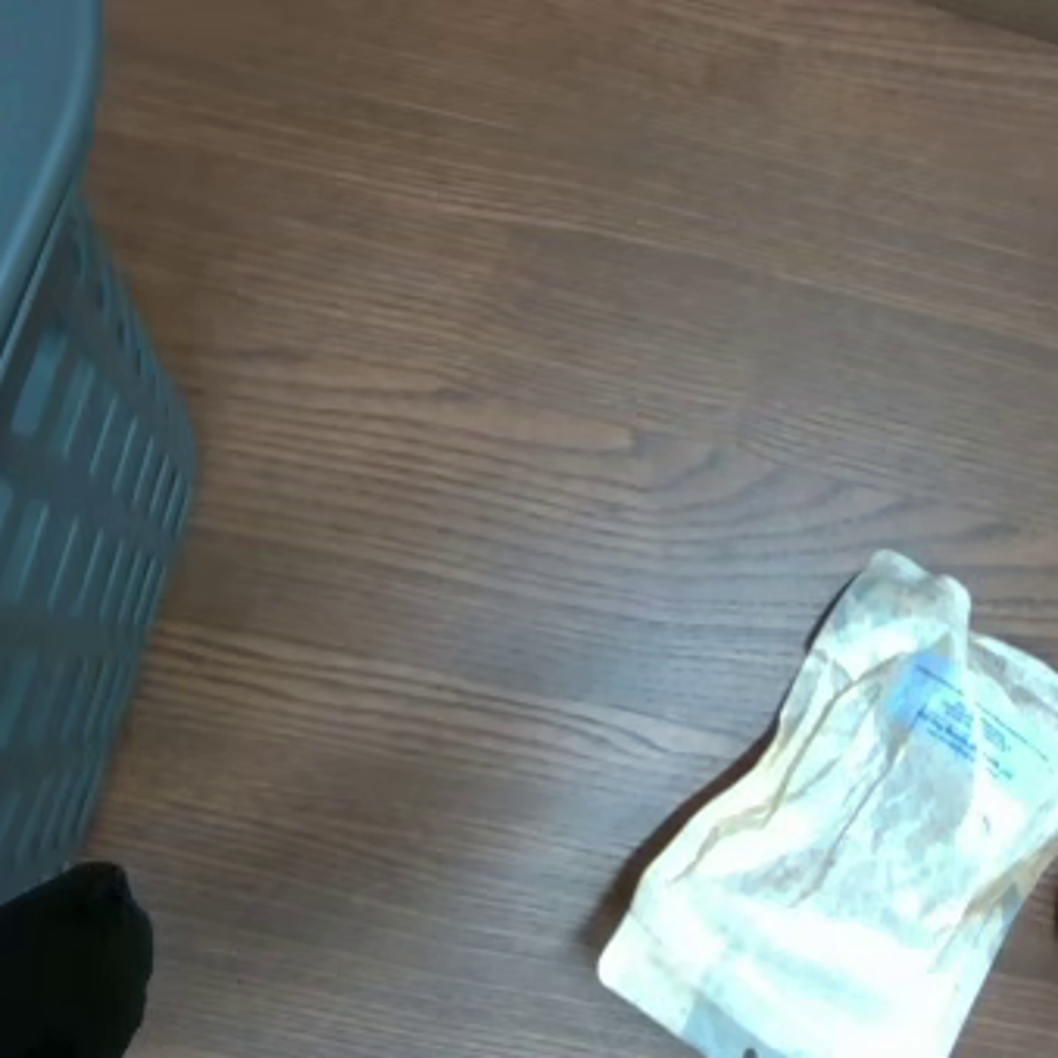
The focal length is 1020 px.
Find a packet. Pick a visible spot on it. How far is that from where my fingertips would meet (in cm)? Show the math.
Where the fingertips would meet: pixel (630, 924), depth: about 9.5 cm
Packet: pixel (834, 891), depth: about 41.4 cm
Ahead = object depth - fingertip depth = 41.4 - 9.5 = 31.9 cm
Right of the fingertips: about 8.0 cm
Down from the fingertips: about 9.9 cm
Straight-line distance = sqrt(ahead^2 + right^2 + down^2) = sqrt(31.9^2 + 8.0^2 + 9.9^2) = 34.3 cm
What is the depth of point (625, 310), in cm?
46.4
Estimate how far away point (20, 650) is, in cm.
26.2
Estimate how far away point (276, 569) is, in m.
0.42
